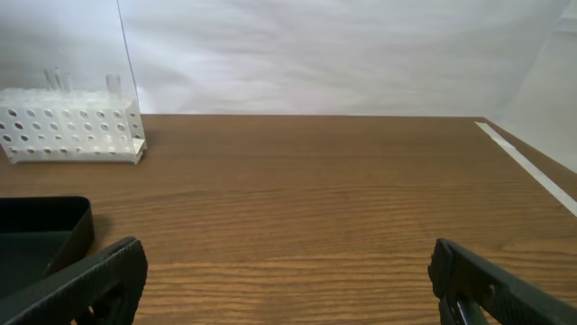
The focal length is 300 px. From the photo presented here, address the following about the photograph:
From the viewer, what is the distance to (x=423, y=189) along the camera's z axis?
1.445ft

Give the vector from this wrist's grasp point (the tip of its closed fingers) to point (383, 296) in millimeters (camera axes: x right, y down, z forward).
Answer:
(93, 96, 184)

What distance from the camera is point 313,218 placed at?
1.218 feet

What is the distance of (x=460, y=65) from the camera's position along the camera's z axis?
62.1 cm

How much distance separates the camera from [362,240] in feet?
1.130

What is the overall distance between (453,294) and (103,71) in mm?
644

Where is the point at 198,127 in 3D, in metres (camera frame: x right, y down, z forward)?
(-0.170, -0.072, 0.569)

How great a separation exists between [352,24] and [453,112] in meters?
0.324

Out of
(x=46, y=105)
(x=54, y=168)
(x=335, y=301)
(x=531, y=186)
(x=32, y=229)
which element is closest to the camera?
(x=335, y=301)

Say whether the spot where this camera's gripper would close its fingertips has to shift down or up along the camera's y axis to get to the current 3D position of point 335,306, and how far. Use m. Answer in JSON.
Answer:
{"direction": "down", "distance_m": 0.100}

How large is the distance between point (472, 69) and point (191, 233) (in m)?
0.650

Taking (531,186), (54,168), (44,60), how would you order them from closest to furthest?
(54,168)
(531,186)
(44,60)

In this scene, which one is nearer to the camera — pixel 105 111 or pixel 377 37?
pixel 105 111

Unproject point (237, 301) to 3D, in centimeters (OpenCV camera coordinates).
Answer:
(-4.5, 12.6, 27.1)

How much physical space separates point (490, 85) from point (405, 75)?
0.207 m

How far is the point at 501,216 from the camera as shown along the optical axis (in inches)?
15.59

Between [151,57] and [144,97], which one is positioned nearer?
[151,57]

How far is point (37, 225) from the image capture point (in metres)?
0.318

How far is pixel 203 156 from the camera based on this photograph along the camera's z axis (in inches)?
18.98

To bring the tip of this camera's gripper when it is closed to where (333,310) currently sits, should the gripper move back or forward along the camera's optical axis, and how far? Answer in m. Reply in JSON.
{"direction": "forward", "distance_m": 0.170}

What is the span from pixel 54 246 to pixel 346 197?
348 millimetres

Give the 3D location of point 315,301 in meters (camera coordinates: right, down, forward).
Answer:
(0.027, 0.128, 0.275)

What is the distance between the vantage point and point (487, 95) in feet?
2.185

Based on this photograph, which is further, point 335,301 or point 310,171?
point 310,171

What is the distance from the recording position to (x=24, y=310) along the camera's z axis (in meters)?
0.059

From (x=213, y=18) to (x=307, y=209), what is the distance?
1.261ft

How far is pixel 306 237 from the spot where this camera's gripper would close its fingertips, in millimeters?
251
